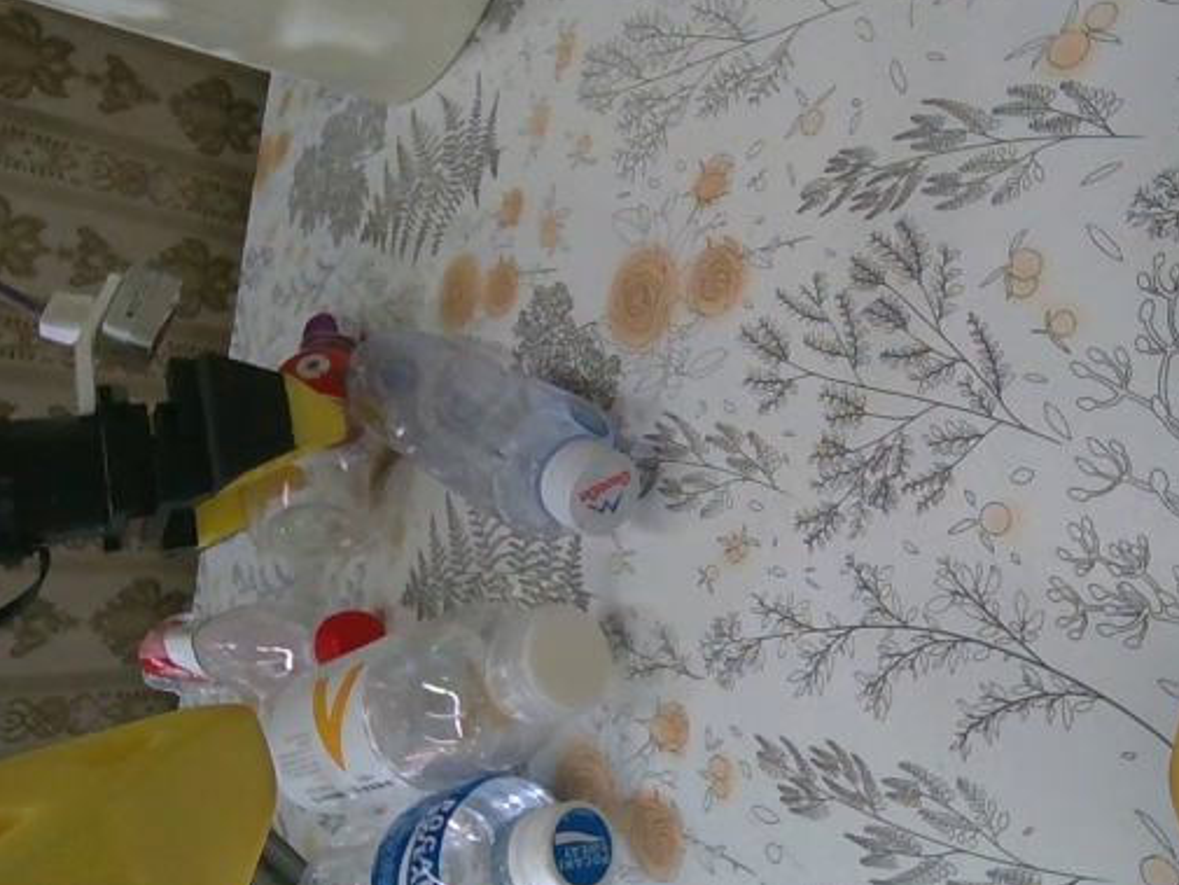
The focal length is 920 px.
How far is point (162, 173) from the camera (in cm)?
74.6
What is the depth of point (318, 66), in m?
0.50
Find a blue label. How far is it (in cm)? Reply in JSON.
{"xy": [582, 834], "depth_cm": 30.1}
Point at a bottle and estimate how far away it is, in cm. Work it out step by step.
Location: (526, 449)
Opposite edges: (463, 492), (522, 373)
Span in the image = sqrt((522 - 463)**2 + (492 - 373)**2) = 133 px
True span ~ 5.1 cm
Distance from the camera = focal length * true span / span in the image = 920 * 5.1 / 133 = 35.3 cm
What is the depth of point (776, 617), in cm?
29.5
